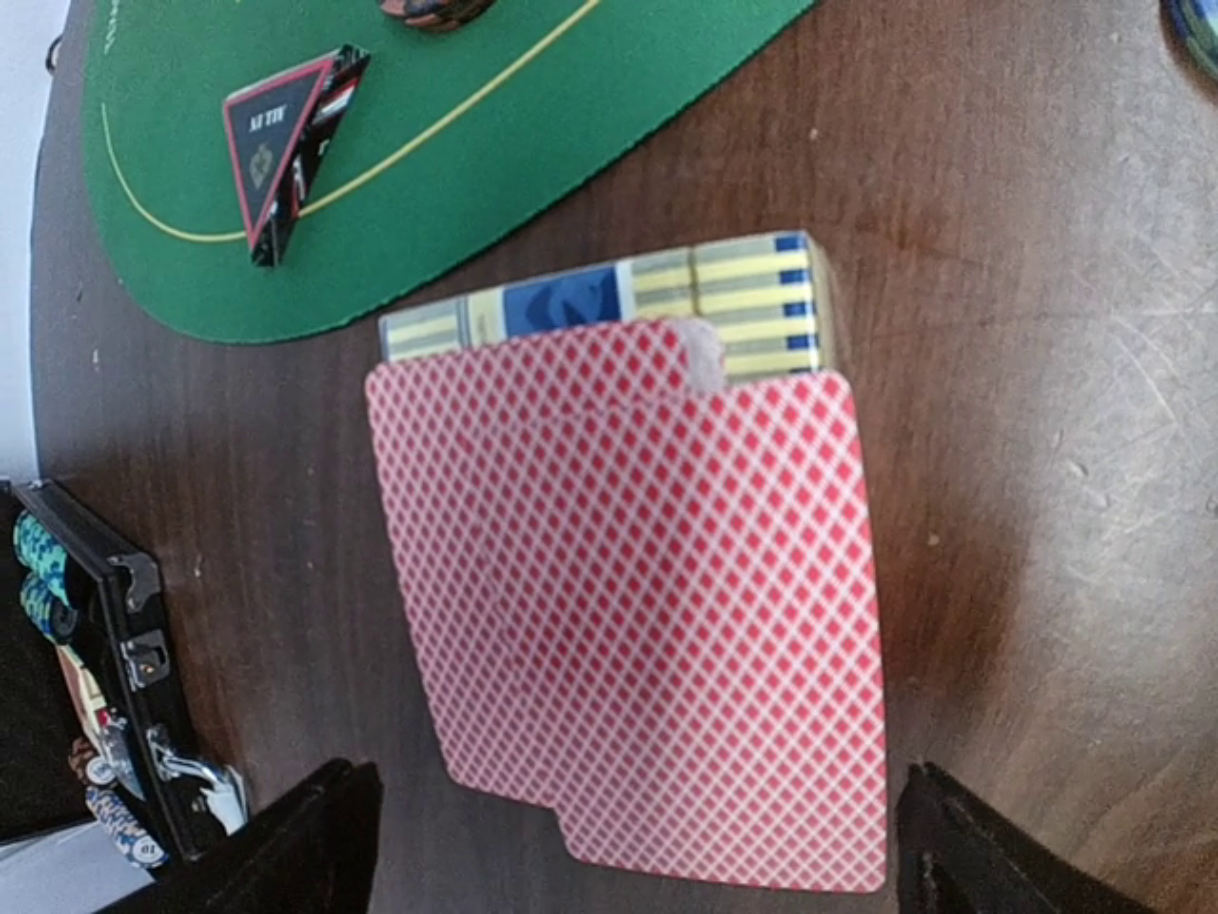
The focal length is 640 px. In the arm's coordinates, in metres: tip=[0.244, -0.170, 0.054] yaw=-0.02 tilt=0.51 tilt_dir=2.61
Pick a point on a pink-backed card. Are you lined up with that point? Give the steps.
Pink-backed card: pixel (674, 547)
Spot straight below the gripper: (656, 778)
Offset right in the image ≈ 0.002 m
Offset up in the image ≈ 0.043 m
Image right, in the arm's axes = (cos(yaw), sin(yaw)) = (cos(-0.02), sin(-0.02)) = (1.000, -0.020)
Image up, in the arm's axes = (-sin(yaw), cos(yaw)) = (0.020, 1.000)
Move = offset right * image right + offset up * image up = 0.002 * (1.000, -0.020) + 0.043 * (0.020, 1.000) = (0.003, 0.043) m
New position = tip + move = (0.244, -0.170) + (0.003, 0.043) = (0.247, -0.127) m
Distance to move = sqrt(0.003^2 + 0.043^2) = 0.043 m
Lined up (within 0.02 m)? 0.043 >= 0.02, so no
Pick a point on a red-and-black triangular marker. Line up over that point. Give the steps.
Red-and-black triangular marker: pixel (280, 122)
Spot straight below the gripper: (656, 778)
Offset right in the image ≈ -0.124 m
Offset up in the image ≈ 0.141 m
Image right, in the arm's axes = (cos(yaw), sin(yaw)) = (cos(-0.02), sin(-0.02)) = (1.000, -0.020)
Image up, in the arm's axes = (-sin(yaw), cos(yaw)) = (0.020, 1.000)
Move = offset right * image right + offset up * image up = -0.124 * (1.000, -0.020) + 0.141 * (0.020, 1.000) = (-0.121, 0.143) m
New position = tip + move = (0.244, -0.170) + (-0.121, 0.143) = (0.123, -0.027) m
Distance to move = sqrt((-0.121)^2 + 0.143^2) = 0.187 m
Lined up already (within 0.02 m)? 0.187 >= 0.02, so no
